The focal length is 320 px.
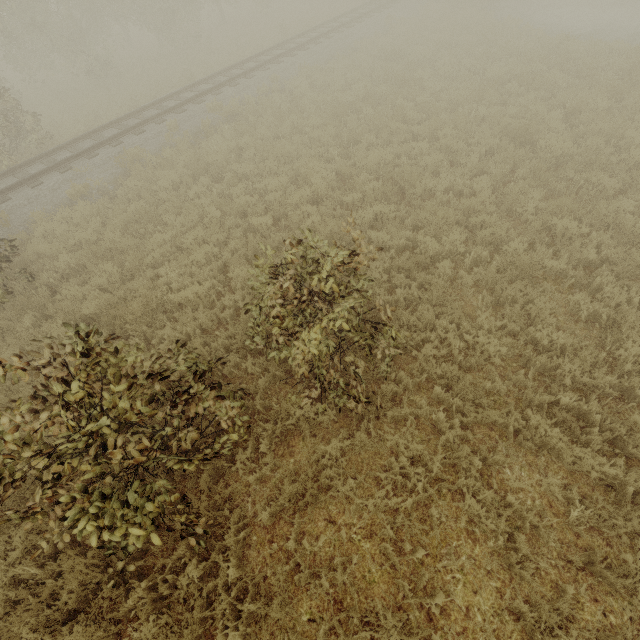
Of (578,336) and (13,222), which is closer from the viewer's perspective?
(578,336)

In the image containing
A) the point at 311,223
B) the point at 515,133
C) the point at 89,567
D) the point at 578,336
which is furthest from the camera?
the point at 515,133

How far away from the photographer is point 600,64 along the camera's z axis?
36.1 feet

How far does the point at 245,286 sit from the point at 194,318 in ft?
4.10

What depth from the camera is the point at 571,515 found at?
366 centimetres

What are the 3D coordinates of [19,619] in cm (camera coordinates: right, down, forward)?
(-325, 324, 346)

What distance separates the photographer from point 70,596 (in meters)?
3.67

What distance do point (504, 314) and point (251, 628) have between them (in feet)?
19.0

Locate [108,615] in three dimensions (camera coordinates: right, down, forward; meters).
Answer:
(-2.37, 3.31, 3.58)

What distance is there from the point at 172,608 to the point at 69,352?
130 inches

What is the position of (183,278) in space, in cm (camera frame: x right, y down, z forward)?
(-308, -94, 722)

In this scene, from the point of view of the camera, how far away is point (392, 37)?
16.7m

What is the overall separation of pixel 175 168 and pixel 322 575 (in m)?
11.5

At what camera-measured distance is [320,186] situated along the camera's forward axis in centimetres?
835

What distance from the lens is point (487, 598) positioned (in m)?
3.55

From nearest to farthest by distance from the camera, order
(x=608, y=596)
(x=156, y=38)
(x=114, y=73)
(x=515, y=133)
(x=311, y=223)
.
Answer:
(x=608, y=596) → (x=311, y=223) → (x=515, y=133) → (x=114, y=73) → (x=156, y=38)

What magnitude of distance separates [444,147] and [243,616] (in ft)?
34.7

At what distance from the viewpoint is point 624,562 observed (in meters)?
3.57

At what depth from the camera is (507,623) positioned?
11.2 ft

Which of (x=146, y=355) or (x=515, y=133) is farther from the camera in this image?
(x=515, y=133)

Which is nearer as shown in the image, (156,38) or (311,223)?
(311,223)

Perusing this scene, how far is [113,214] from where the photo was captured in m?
9.13

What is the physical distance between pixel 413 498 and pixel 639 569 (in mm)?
2200
